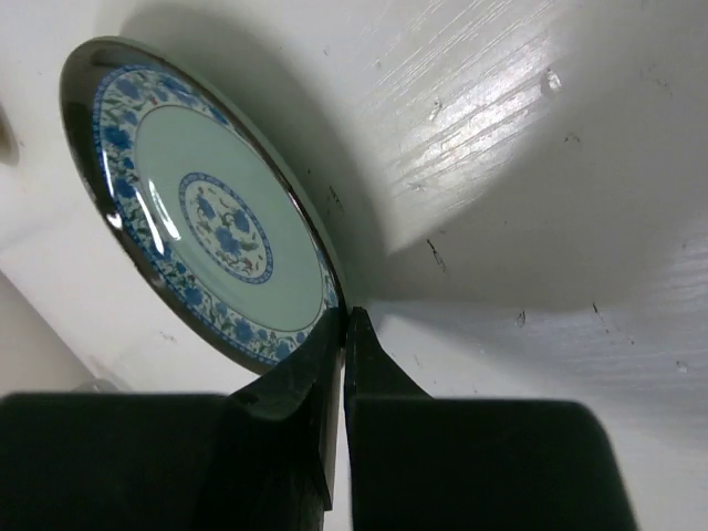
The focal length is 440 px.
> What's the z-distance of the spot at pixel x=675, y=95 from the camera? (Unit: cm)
7.4 centimetres.
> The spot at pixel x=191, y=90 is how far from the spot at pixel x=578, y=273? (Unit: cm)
12.1 centimetres.
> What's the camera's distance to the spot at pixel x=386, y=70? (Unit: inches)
4.1 inches.
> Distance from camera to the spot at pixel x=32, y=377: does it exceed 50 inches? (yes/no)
No.
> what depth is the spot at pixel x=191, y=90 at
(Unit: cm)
13.1 centimetres.
